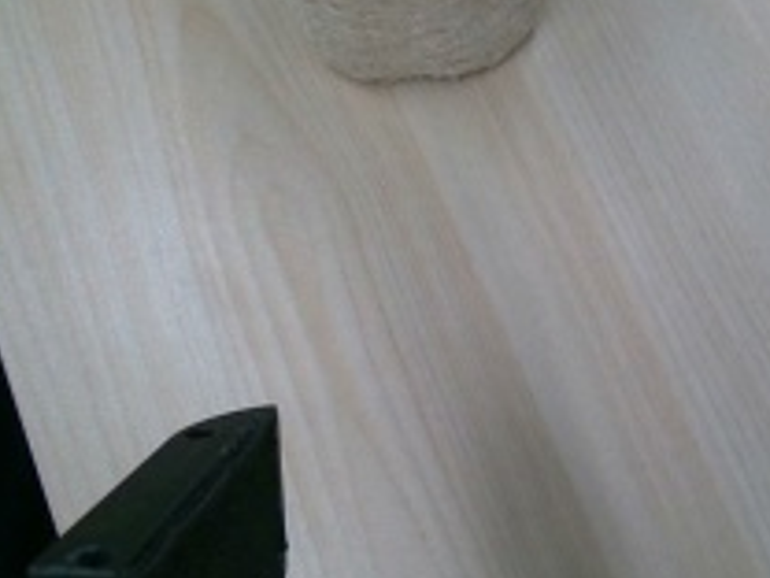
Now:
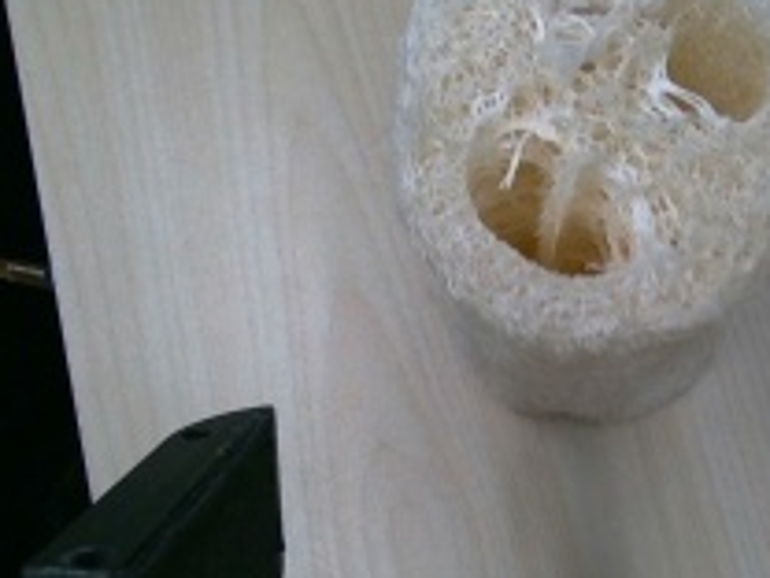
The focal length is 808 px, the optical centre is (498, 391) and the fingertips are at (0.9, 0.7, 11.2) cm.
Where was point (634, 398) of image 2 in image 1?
[474, 42]
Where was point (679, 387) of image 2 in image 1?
[514, 28]
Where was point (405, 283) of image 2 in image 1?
out of view
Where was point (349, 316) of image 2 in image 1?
[198, 24]
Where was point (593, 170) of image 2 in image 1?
out of view
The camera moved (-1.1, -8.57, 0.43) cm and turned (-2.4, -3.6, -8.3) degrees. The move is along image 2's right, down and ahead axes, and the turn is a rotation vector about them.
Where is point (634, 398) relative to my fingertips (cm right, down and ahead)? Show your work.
In image 1: (474, 42)
Lens distortion: small
Without the rotation = (474, 42) rotated by (2.4, 3.6, 8.3) degrees = (579, 4)
Shift in y = 4 - 398 = -394 px
Pixels from centre = 4 - 391 = -387 px
Depth = (focal length × move down - pixels from centre × move ahead) / shift = (808 × (-8.57) - (-387) × 0.43) / (-394) = (-6924.56 - (-166.41)) / (-394) = -6758.15 / (-394) = 17.2 cm
Right of the camera = (x - centre x) × depth / focal length = (634 - 498) × 17.2 / 808 = 2.9 cm
Down from the camera = (y - centre y) × depth / focal length = (398 - 391) × 17.2 / 808 = 0.1 cm
From the fingertips = (right, down, depth) - fingertips = (2.9, 0.1, 17.2) - (0.9, 0.7, 11.2) = (2.0, -0.6, 6.0) cm
Between the fingers? no
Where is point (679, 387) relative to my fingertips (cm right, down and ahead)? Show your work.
In image 1: (514, 28)
Lens distortion: small
Without the rotation = (514, 28) rotated by (2.4, 3.6, 8.3) degrees = (622, -5)
Shift in y = -5 - 387 = -392 px
Pixels from centre = -5 - 391 = -396 px
Depth = (focal length × move down - pixels from centre × move ahead) / shift = (808 × (-8.57) - (-396) × 0.43) / (-392) = (-6924.56 - (-170.28)) / (-392) = -6754.28 / (-392) = 17.2 cm
Right of the camera = (x - centre x) × depth / focal length = (679 - 498) × 17.2 / 808 = 3.9 cm
Down from the camera = (y - centre y) × depth / focal length = (387 - 391) × 17.2 / 808 = -0.1 cm
From the fingertips = (right, down, depth) - fingertips = (3.9, -0.1, 17.2) - (0.9, 0.7, 11.2) = (3.0, -0.8, 6.0) cm
Between the fingers? no
